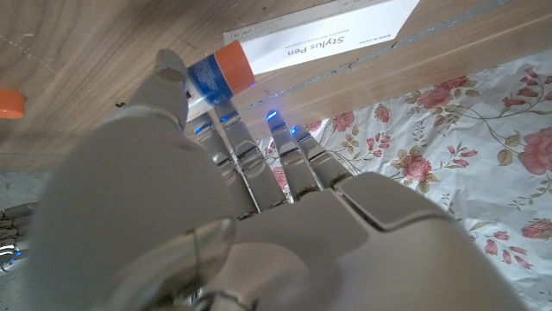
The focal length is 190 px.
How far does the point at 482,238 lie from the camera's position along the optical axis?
0.377 m

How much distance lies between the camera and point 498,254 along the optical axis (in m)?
0.365

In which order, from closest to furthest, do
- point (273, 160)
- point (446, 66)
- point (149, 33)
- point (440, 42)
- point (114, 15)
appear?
point (114, 15), point (149, 33), point (440, 42), point (446, 66), point (273, 160)

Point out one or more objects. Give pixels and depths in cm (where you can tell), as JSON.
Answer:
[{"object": "glue stick", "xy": [219, 77], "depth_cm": 12.1}, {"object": "cap", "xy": [10, 102]}]

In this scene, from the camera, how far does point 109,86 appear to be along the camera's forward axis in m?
0.247

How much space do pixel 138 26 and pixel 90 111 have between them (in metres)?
0.210

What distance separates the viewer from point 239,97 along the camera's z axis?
33.5 centimetres

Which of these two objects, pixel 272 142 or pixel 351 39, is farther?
pixel 272 142

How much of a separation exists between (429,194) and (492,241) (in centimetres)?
11.7

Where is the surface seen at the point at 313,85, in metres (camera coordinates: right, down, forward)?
(0.074, -0.121, 0.341)

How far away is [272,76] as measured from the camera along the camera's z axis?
0.947ft

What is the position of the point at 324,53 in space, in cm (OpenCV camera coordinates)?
(6.2, -11.5, 22.7)

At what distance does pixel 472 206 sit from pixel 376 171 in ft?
0.592

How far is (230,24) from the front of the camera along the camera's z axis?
0.185m

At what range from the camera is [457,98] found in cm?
41.8

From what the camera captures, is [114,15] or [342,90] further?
[342,90]

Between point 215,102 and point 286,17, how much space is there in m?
0.117

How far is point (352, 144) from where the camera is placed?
526mm
